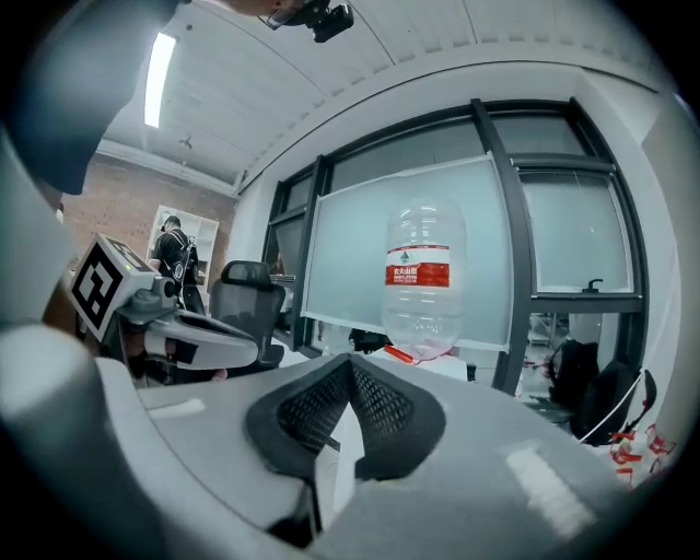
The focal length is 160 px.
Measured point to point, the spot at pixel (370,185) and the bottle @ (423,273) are 1.22 m apart.
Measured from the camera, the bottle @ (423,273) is 0.36 m away.
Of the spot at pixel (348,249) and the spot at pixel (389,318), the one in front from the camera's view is the spot at pixel (389,318).
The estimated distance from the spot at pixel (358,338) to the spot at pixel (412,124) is 1.94 m.
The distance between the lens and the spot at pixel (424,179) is 1.04 m.
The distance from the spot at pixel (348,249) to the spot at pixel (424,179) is 0.80 m.
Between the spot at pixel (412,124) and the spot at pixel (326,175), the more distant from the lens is the spot at pixel (326,175).
